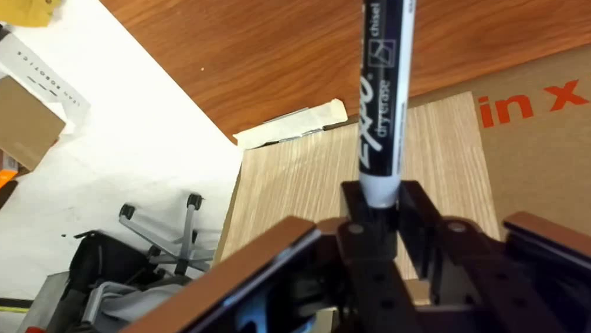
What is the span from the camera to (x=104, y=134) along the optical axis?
155.6 cm

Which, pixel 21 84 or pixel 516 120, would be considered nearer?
pixel 516 120

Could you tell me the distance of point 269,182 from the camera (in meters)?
0.386

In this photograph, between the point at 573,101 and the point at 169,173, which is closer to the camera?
the point at 573,101

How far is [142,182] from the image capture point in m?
1.735

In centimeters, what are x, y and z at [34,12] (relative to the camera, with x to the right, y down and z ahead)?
(-71.1, -42.0, 120.3)

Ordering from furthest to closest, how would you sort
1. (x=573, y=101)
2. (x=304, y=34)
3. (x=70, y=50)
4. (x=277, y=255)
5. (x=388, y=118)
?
(x=70, y=50) → (x=304, y=34) → (x=573, y=101) → (x=388, y=118) → (x=277, y=255)

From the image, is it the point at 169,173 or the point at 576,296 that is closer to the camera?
the point at 576,296

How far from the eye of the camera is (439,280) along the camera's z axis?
0.361 feet

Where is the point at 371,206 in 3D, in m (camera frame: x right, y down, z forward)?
(0.027, 0.014, 0.152)

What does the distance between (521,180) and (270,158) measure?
0.704 ft

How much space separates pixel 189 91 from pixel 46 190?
5.913 ft

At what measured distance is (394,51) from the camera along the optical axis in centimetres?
13.1

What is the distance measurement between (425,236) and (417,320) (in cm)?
4.6

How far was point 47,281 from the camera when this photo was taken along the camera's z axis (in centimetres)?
254.7

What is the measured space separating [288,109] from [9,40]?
4.275 feet

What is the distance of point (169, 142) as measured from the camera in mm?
1530

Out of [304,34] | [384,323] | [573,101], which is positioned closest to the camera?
[384,323]

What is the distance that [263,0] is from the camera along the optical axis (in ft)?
1.003

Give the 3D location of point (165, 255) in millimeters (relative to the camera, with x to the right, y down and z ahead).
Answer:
(-609, 416, 2055)

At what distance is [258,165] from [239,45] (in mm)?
115

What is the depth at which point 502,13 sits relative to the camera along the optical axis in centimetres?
28.0

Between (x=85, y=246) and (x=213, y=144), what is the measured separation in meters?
0.999
